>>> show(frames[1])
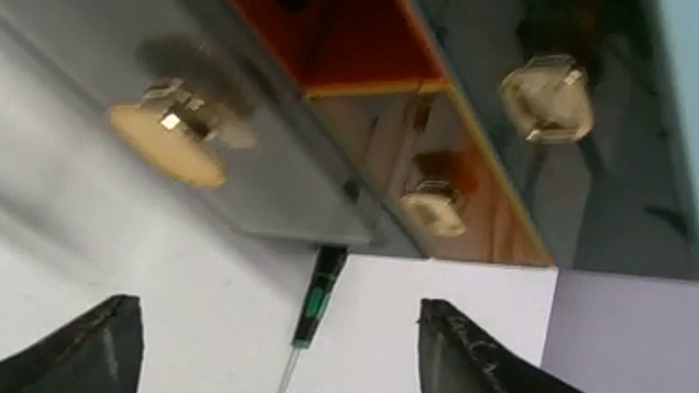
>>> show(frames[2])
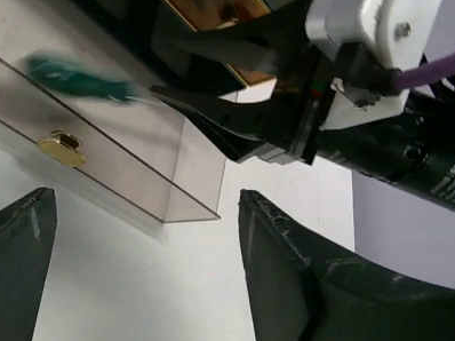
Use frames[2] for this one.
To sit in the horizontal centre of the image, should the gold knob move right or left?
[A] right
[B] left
[A]

